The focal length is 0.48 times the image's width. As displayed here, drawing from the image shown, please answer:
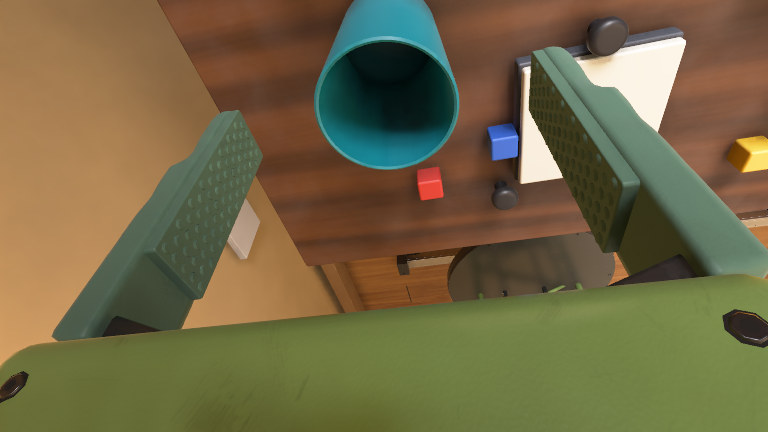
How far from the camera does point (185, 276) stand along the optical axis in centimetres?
10.1

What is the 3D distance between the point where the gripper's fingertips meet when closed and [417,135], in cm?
7.4

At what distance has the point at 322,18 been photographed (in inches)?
9.59

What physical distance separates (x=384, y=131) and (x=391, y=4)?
6.6 cm

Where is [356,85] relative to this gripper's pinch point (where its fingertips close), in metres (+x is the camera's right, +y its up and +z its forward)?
(-0.017, 0.045, 0.106)

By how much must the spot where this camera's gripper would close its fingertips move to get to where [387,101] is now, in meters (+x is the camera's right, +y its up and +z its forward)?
(0.003, 0.036, 0.108)

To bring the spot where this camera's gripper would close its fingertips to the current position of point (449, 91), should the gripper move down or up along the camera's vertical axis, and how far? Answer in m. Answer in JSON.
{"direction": "up", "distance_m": 0.022}

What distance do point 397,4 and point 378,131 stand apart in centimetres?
6.6

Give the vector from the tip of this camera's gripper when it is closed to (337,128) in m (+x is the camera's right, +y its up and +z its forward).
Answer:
(-0.024, 0.007, 0.060)

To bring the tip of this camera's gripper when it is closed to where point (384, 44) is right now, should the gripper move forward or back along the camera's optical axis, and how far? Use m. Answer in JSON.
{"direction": "forward", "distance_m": 0.104}

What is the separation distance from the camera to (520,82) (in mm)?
258

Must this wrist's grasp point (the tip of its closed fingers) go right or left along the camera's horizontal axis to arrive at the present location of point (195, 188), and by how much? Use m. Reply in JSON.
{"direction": "left", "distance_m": 0.054}

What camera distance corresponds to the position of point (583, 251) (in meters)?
1.060

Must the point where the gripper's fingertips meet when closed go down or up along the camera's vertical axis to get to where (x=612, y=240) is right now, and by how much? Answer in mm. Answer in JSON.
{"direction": "down", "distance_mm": 45}

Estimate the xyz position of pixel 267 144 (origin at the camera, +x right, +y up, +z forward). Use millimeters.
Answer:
(-96, 59, 311)

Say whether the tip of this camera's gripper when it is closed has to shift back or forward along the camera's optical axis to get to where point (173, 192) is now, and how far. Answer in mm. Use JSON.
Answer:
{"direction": "back", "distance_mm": 33}

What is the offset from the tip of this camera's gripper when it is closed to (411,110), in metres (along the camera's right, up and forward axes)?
(0.017, 0.025, 0.092)

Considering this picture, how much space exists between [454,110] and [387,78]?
3.93 inches

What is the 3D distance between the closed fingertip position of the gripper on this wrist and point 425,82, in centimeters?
11.3

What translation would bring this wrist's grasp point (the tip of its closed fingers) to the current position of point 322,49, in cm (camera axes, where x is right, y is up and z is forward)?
(-4.1, 7.4, 11.6)
